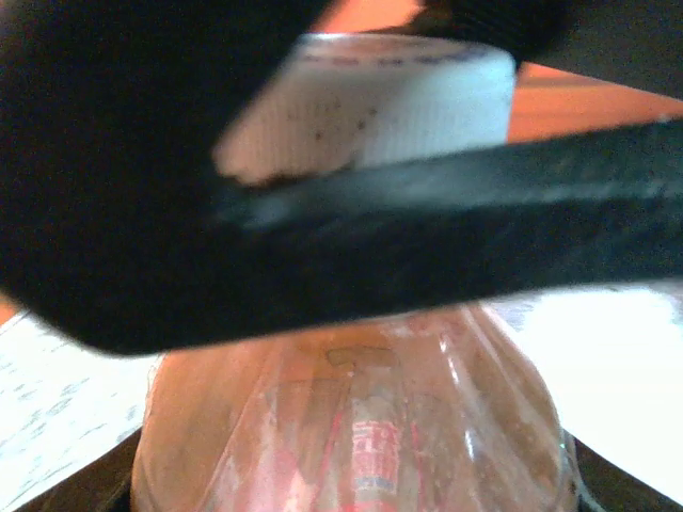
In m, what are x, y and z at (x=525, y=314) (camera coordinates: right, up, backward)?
(0.169, -0.055, -0.383)

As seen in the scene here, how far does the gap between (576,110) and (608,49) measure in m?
0.544

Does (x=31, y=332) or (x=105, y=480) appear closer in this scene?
(x=105, y=480)

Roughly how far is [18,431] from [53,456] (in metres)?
0.055

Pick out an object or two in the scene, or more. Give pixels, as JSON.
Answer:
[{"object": "amber bottle", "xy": [352, 428]}]

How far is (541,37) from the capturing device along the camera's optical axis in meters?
0.078

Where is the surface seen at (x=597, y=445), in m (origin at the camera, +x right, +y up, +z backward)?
(0.173, -0.129, -0.280)

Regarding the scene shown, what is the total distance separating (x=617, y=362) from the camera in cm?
32.8

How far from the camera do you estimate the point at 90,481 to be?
0.055 m

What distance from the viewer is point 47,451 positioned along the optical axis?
339 millimetres

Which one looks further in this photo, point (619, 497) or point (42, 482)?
point (42, 482)

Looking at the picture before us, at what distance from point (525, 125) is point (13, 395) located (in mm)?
664

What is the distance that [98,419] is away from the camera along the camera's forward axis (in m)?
0.358

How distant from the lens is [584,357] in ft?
1.101

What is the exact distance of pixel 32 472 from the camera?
327 mm

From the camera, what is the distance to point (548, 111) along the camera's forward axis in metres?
0.538

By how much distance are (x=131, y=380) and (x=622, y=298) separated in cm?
46.4

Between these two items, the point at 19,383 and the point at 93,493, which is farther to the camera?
the point at 19,383
